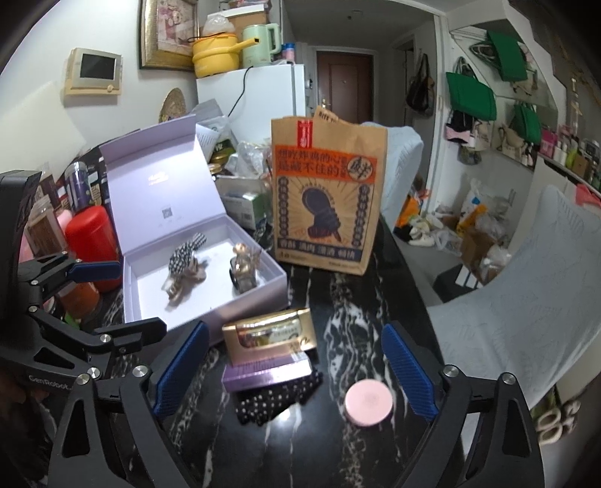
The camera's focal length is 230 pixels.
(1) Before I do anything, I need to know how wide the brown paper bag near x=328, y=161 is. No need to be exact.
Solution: Probably around 15 centimetres.
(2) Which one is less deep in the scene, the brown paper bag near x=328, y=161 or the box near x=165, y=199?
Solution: The brown paper bag is the nearer one.
